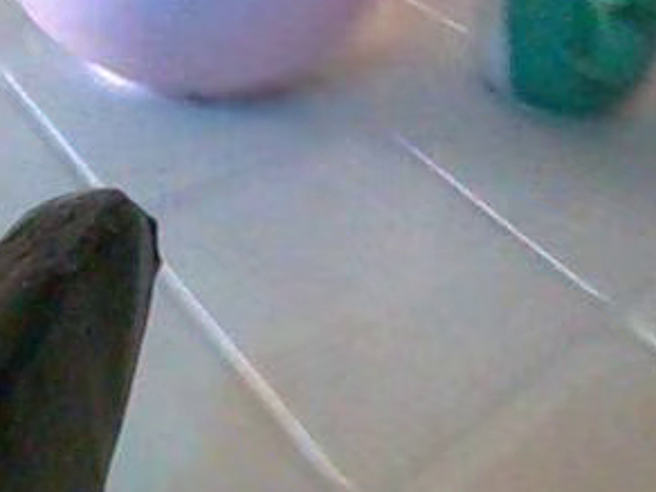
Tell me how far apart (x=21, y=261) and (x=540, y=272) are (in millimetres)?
188

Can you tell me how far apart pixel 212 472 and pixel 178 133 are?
12.9 cm

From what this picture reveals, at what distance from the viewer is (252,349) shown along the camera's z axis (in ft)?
0.650

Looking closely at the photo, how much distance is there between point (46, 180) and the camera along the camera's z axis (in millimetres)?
237

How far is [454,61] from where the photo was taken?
0.360 m

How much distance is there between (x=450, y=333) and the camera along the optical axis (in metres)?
0.216

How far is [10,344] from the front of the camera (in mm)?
68

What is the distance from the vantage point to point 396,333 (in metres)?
0.212

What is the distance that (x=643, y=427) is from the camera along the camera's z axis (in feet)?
0.657

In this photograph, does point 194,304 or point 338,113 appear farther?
point 338,113

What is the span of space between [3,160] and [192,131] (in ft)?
0.187

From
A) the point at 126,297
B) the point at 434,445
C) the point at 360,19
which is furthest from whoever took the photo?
the point at 360,19

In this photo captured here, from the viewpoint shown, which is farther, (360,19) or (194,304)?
(360,19)

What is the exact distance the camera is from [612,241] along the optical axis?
0.266 metres

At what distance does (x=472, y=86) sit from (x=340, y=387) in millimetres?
181

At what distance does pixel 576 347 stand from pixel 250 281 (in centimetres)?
8.1

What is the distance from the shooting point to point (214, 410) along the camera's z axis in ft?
0.596

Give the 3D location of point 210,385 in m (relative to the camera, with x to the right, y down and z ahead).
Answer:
(-0.024, 0.028, 0.187)

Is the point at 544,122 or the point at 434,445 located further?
the point at 544,122

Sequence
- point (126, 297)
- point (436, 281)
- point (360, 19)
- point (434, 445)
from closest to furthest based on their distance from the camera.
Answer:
point (126, 297), point (434, 445), point (436, 281), point (360, 19)

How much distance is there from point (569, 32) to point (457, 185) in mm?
82

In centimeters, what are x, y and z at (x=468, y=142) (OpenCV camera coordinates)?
(4.7, -3.5, 30.1)

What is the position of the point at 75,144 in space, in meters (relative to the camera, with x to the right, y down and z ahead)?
(-0.072, -0.029, 0.254)
